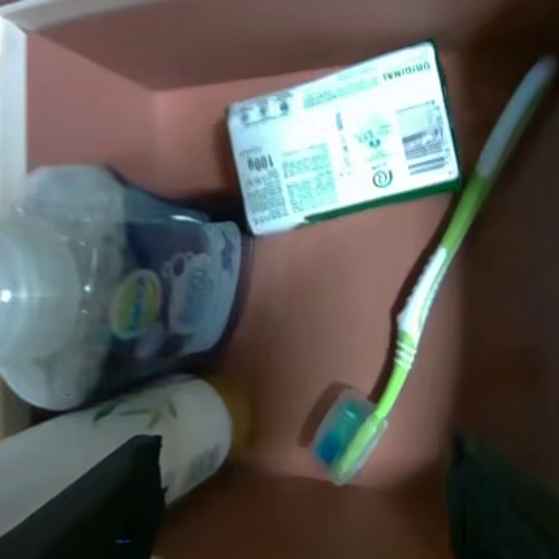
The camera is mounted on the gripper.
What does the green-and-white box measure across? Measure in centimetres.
5.3

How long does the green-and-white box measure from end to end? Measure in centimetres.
8.5

